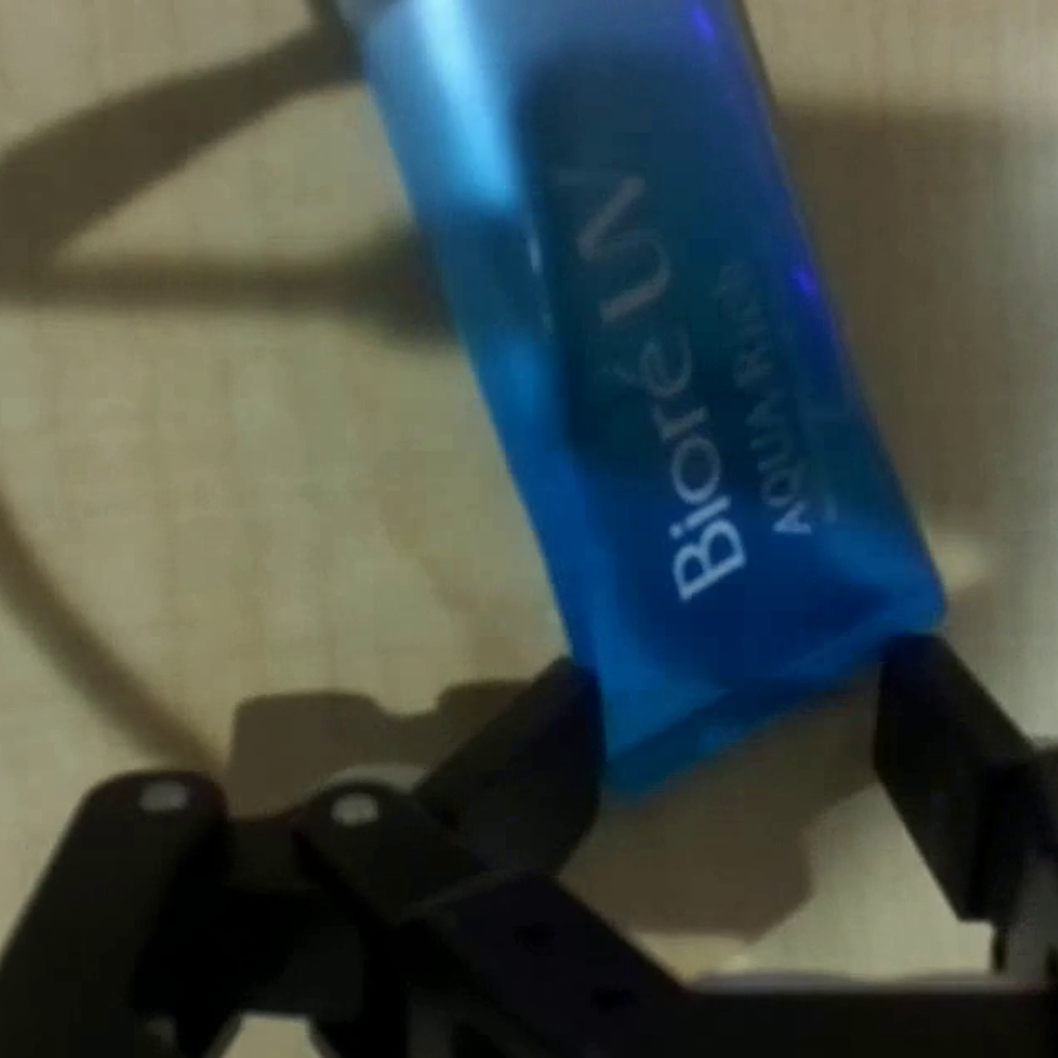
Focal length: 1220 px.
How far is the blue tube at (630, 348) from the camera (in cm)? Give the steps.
Actual size: about 4.1 cm
Endpoints: (485, 399), (821, 283)
Apparent size = sqrt((821 - 485)^2 + (399 - 283)^2) = 355 px
Distance from the camera = focal length * actual size / apparent size = 1220 * 4.1 / 355 = 14.1 cm
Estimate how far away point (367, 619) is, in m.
0.154
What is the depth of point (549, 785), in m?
0.124
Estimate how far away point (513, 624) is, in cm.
15.9
